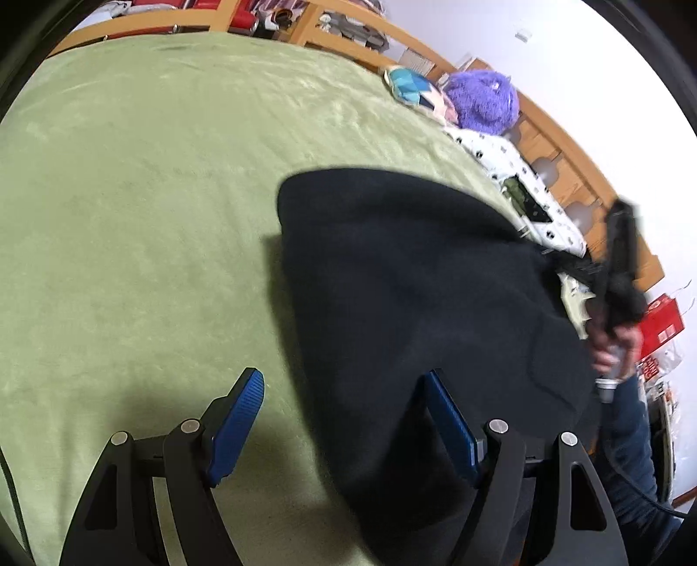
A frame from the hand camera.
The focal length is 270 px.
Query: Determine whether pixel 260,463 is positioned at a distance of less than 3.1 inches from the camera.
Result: Nope
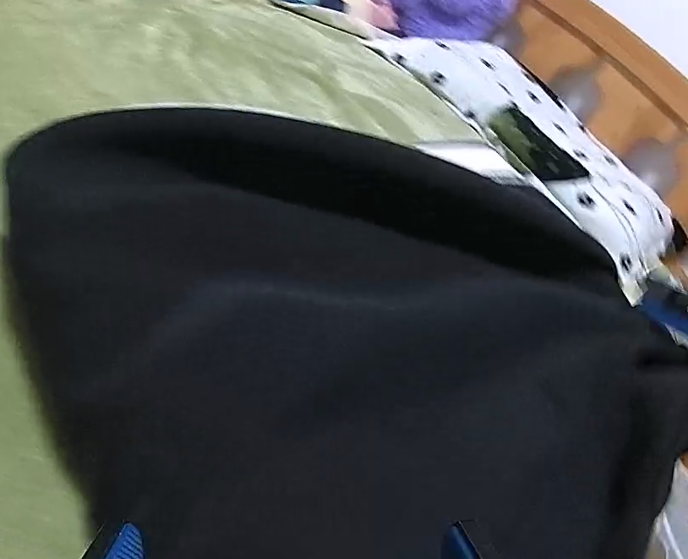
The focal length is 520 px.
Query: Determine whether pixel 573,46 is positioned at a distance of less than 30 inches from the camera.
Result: Nope
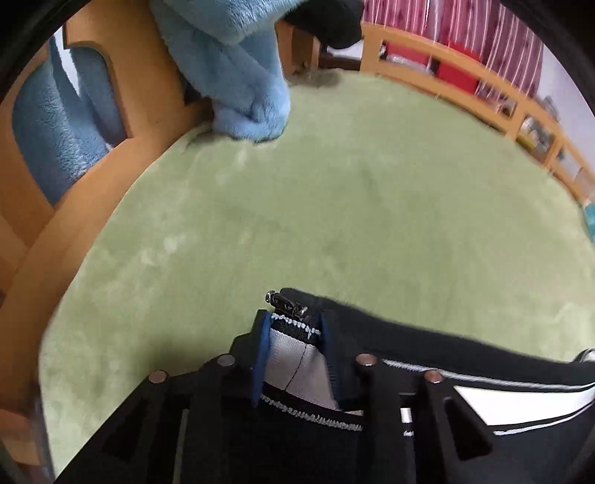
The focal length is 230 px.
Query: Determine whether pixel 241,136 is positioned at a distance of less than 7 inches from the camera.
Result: Nope
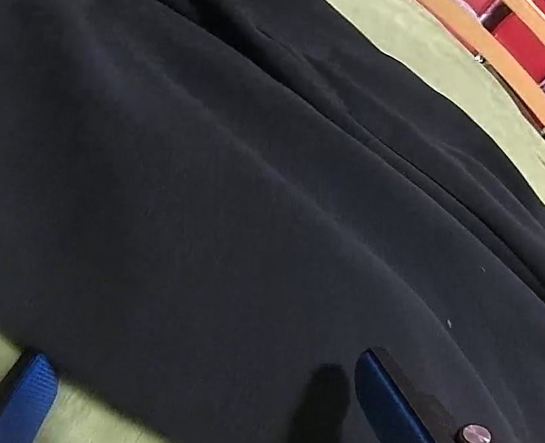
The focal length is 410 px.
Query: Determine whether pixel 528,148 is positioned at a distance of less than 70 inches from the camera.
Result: Yep
